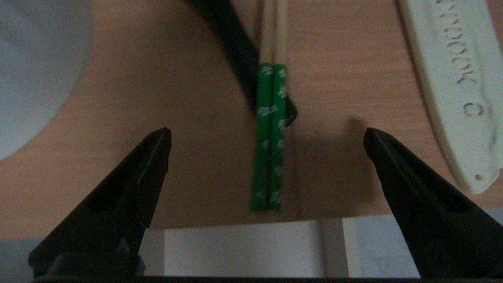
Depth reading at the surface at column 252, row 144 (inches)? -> It's about 5.7 inches away.
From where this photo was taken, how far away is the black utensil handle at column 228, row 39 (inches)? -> The camera is 6.0 inches from the black utensil handle at column 228, row 39.
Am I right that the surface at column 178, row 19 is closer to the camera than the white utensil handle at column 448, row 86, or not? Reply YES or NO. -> NO
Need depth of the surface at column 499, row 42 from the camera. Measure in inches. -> It's about 6.1 inches away.
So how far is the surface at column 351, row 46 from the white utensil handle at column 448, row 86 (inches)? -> Roughly 2.3 inches in a straight line.
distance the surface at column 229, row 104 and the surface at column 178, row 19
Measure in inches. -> My estimate is 2.6 inches.
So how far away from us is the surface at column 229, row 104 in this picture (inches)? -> Estimated at 5.9 inches.
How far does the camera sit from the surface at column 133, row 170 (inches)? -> 3.7 inches.
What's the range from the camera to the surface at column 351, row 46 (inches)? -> The surface at column 351, row 46 sits about 6.1 inches away.
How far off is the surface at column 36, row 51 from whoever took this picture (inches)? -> The depth is 5.2 inches.
